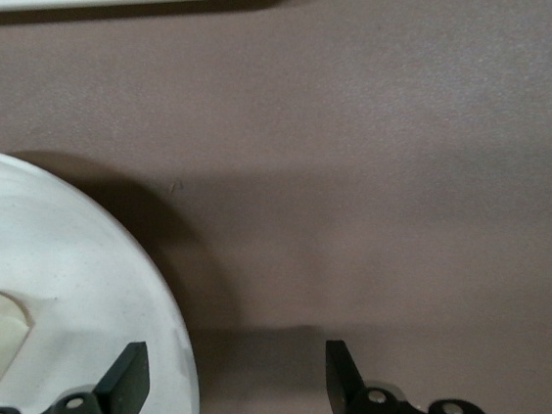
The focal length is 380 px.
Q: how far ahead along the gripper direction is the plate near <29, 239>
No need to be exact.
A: 1 centimetre in the pointing direction.
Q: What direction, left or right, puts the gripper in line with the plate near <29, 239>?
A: Left for the plate near <29, 239>.
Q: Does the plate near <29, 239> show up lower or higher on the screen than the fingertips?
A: In the camera image, the plate near <29, 239> appears higher than the fingertips.
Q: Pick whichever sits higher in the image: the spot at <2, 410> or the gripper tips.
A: In the image, the gripper tips appear higher than the spot at <2, 410>.
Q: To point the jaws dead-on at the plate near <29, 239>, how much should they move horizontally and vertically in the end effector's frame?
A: You'd move 9.2 cm left and 4.9 cm up.
